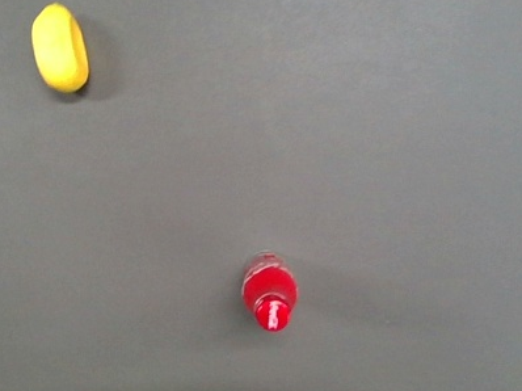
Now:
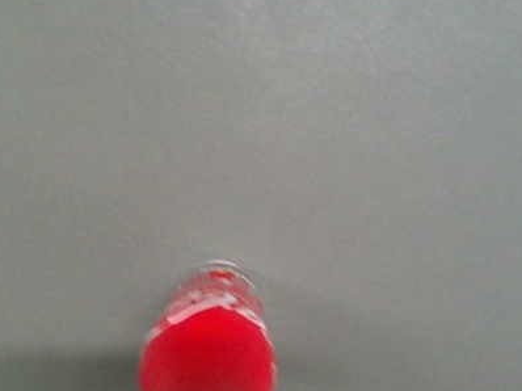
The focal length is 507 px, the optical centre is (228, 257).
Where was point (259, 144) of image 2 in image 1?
[274, 194]
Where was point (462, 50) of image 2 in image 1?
[372, 139]
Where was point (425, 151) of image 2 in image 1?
[359, 190]
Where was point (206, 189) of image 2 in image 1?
[250, 218]
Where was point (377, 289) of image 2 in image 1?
[341, 261]
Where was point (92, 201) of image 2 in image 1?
[194, 229]
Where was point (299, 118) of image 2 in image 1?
[294, 179]
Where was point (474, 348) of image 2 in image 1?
[395, 288]
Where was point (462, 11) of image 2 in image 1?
[370, 120]
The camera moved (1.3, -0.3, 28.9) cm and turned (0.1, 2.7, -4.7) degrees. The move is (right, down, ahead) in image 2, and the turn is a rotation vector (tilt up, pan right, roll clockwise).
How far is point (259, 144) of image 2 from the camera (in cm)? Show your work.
Match in image 1: (274, 194)
Lens distortion: small
Without the rotation = (274, 194) rotated by (-0.1, -2.7, 4.7) degrees = (255, 198)
Disparity in y = 198 - 144 = 54 px
Pixels from centre = 198 - 257 = -59 px
Depth = (focal length * move down - pixels from centre * move ahead) / disparity = (507 * (-0.3) - (-59) * 28.9) / 54 = (-152.1 - (-1705.1)) / 54 = 1553 / 54 = 28.8 cm
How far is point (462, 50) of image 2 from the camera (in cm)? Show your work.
Match in image 1: (372, 139)
Lens distortion: small
Without the rotation = (372, 139) rotated by (-0.1, -2.7, 4.7) degrees = (355, 152)
Disparity in x = 355 - 462 = -107 px
Pixels from centre = 355 - 228 = 127 px
Depth = (focal length * move right - pixels from centre * move ahead) / disparity = (507 * 1.3 - 127 * 28.9) / (-107) = (659.1 - 3670.3) / (-107) = -3011.2 / (-107) = 28.1 cm
